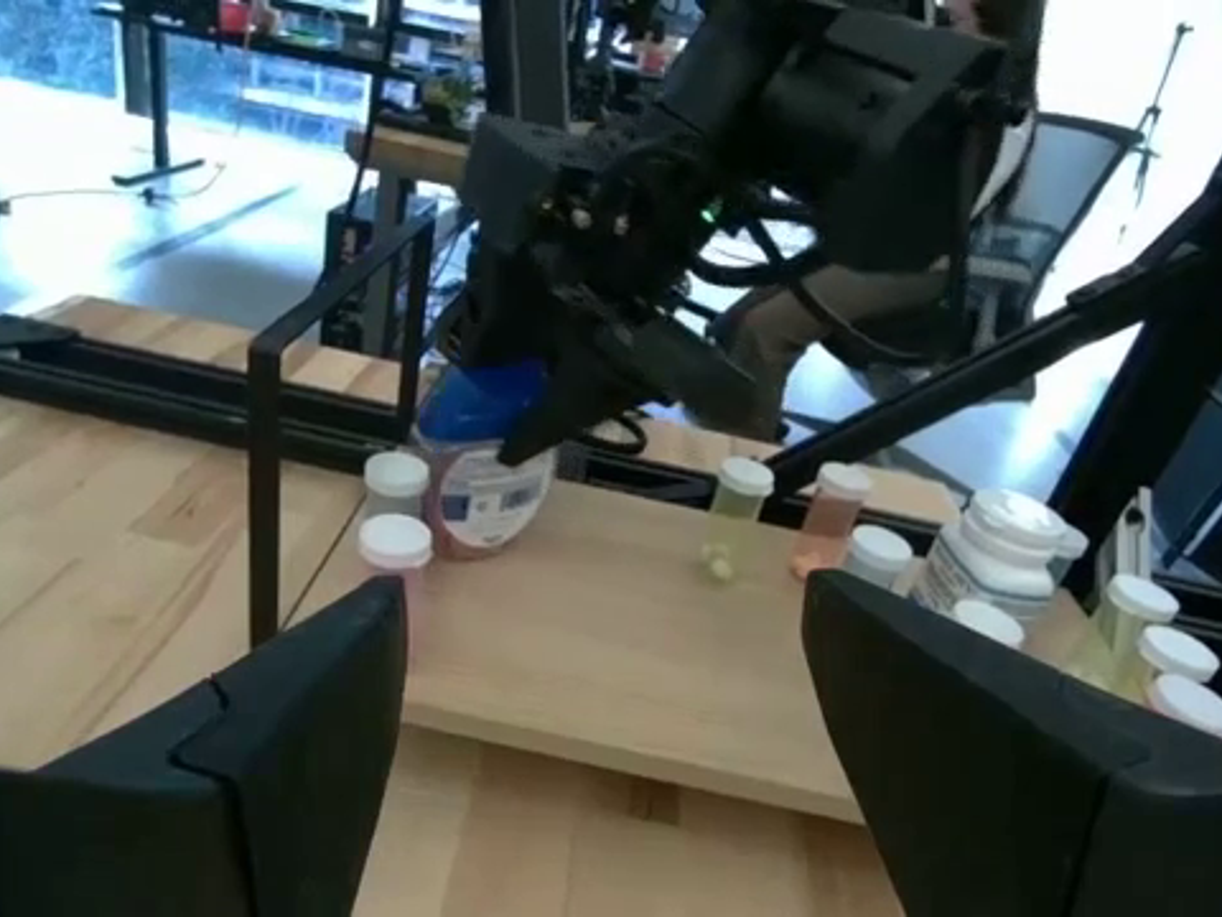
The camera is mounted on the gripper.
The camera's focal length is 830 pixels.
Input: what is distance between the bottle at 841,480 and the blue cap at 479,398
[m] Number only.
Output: 0.189
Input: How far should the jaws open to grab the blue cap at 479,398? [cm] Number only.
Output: 3.1
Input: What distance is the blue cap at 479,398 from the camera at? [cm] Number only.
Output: 36.3
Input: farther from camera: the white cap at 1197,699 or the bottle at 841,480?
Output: bottle
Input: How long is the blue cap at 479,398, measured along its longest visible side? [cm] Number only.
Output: 4.9
